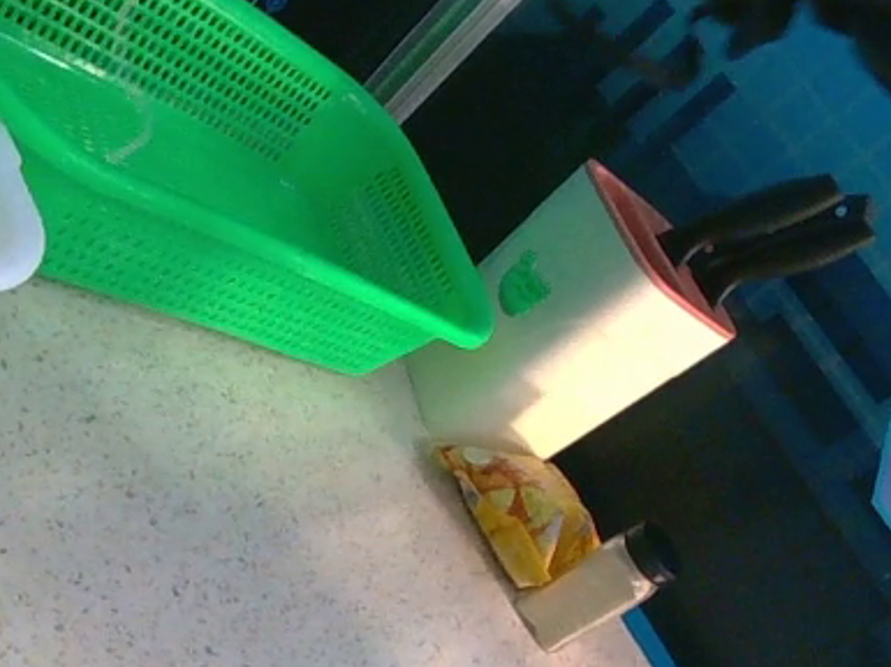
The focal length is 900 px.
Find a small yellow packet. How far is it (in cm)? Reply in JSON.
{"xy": [535, 519], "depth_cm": 60.2}
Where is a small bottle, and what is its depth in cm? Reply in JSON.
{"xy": [632, 563], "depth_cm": 57.1}
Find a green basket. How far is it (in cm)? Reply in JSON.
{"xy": [223, 184], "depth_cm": 63.9}
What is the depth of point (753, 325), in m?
0.713
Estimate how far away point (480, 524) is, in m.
0.629
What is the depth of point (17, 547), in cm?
37.4
